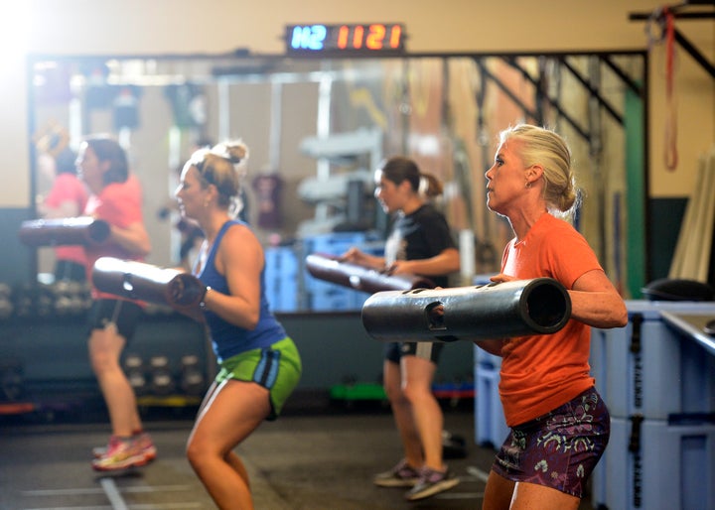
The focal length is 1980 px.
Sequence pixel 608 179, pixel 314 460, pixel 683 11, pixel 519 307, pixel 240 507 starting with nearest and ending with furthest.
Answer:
pixel 519 307 → pixel 240 507 → pixel 314 460 → pixel 683 11 → pixel 608 179

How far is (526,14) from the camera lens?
42.5ft

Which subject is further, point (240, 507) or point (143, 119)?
point (143, 119)

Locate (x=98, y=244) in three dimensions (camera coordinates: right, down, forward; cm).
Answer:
(-117, -5, 895)

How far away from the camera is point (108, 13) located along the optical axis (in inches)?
503

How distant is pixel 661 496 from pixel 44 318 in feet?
20.9

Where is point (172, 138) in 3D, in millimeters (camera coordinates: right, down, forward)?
(-1679, -1058, 17950)

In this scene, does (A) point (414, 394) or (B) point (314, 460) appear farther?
(B) point (314, 460)

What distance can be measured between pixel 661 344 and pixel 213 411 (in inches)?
82.1

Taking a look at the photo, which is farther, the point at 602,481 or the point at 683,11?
the point at 683,11

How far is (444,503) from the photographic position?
8175 mm

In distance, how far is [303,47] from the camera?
1253 centimetres

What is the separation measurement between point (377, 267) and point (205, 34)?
18.8 feet

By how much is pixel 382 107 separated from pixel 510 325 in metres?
14.3

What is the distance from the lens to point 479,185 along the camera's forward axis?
17.7 metres

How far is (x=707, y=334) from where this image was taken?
19.7ft

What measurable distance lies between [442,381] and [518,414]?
30.7 feet

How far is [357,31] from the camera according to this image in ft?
41.0

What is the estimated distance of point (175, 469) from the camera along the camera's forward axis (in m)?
9.59

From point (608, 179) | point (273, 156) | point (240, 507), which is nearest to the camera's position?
point (240, 507)

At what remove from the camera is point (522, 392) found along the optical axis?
14.4 ft

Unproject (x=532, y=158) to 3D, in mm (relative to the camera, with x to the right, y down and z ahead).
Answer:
(398, -220, 4498)

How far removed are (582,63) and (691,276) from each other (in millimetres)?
2885
